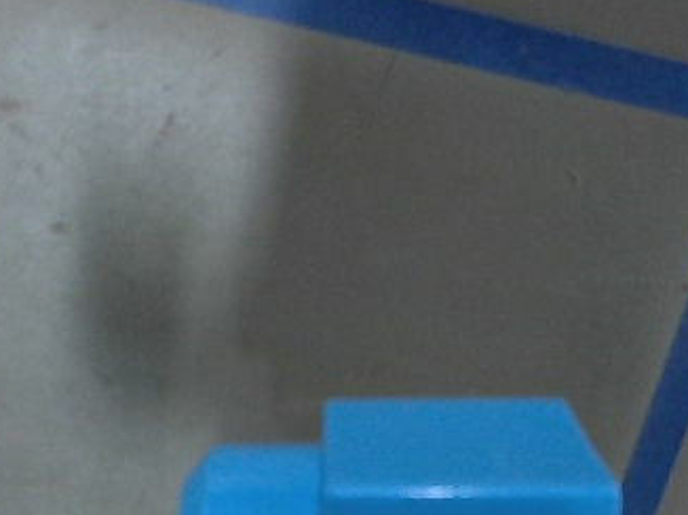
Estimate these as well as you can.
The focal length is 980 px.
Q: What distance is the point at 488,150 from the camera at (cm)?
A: 19.0 cm
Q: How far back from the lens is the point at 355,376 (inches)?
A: 7.9 in
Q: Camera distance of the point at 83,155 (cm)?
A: 18.3 cm
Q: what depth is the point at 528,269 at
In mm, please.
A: 198 mm
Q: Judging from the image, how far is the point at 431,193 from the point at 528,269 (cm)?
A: 2.6 cm
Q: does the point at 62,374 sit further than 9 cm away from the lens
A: Yes
